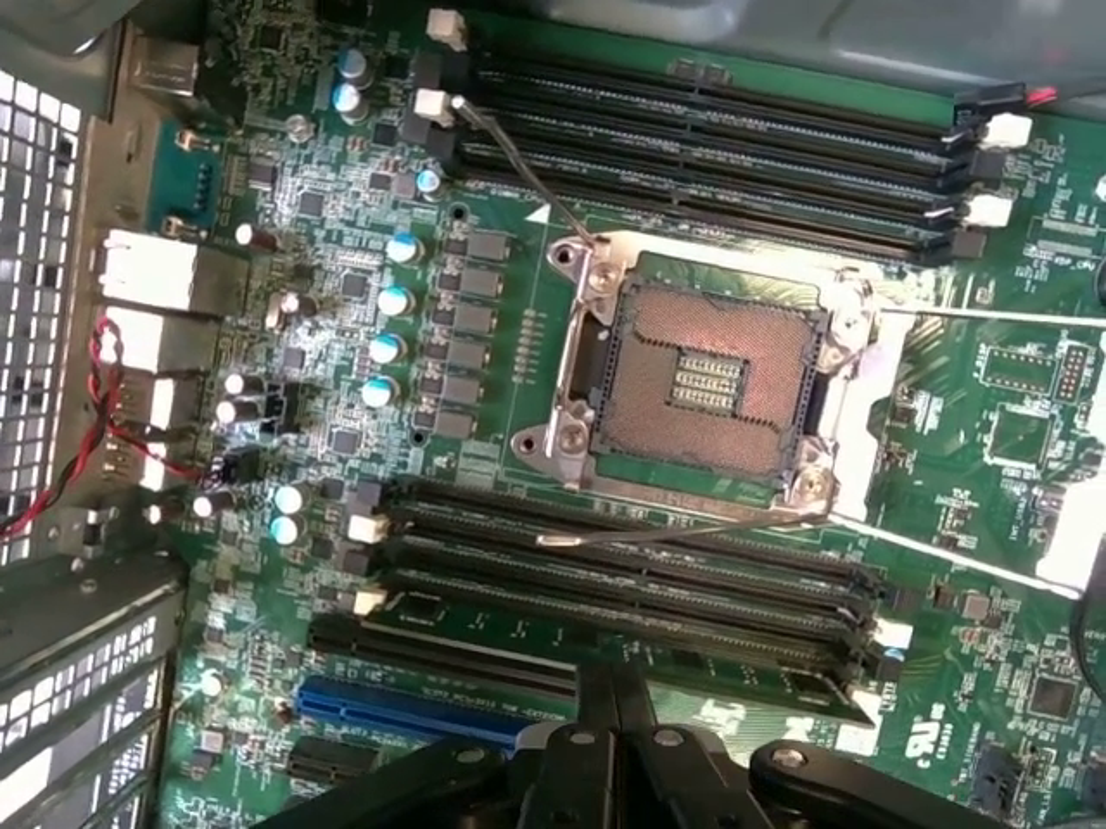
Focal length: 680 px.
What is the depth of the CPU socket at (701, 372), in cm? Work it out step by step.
True span ≈ 8.7 cm
Edges: (564, 347), (871, 405)
Span in pixels = √((871 - 564)² + (405 - 347)²) = 312 px
Depth = focal length × true span / span in pixels = 680 × 8.7 / 312 = 19.0 cm
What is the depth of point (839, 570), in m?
0.20
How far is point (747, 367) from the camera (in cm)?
19.6
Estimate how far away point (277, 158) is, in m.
0.20
